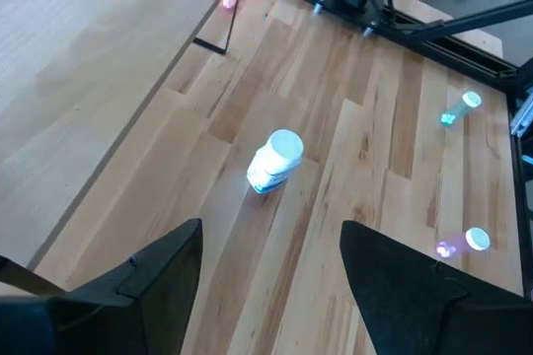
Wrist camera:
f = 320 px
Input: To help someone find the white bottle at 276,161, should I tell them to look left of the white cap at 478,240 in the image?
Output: Yes
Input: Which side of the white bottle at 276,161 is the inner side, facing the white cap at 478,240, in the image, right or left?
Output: Right
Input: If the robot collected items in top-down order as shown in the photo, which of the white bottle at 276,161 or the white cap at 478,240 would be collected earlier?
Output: The white bottle
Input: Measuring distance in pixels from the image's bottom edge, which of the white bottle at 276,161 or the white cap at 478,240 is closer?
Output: The white cap
